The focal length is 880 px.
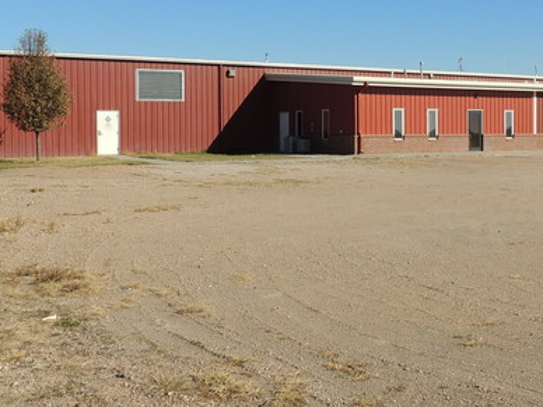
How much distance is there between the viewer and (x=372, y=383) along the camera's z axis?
6128mm

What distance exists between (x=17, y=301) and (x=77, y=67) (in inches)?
1326

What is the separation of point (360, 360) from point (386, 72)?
156ft

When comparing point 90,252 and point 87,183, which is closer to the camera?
point 90,252

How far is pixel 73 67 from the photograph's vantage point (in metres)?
41.4

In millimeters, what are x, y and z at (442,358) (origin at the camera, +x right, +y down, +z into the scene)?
(1321, 1197, 6731)

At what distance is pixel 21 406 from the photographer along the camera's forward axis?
19.3ft

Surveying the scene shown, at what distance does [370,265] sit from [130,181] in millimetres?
16178

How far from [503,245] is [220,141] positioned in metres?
33.7

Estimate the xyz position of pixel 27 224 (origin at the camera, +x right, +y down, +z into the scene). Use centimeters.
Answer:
(-417, 34, 1573)

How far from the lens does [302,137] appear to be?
44.4 m

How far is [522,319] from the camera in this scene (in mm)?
7908

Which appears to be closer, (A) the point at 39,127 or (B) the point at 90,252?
(B) the point at 90,252

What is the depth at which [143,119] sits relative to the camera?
142 ft

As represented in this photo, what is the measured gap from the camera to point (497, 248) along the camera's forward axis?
40.0 ft

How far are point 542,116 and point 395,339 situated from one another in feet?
139

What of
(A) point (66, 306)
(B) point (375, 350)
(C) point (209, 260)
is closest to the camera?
(B) point (375, 350)

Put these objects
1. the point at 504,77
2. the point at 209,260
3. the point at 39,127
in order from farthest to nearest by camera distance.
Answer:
the point at 504,77, the point at 39,127, the point at 209,260

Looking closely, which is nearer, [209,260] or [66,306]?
[66,306]

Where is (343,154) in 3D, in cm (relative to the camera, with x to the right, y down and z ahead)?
(337, -229, 4086)

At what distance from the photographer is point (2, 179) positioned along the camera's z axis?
27.5m

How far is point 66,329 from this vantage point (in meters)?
8.00

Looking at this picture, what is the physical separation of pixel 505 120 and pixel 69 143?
22.2 meters
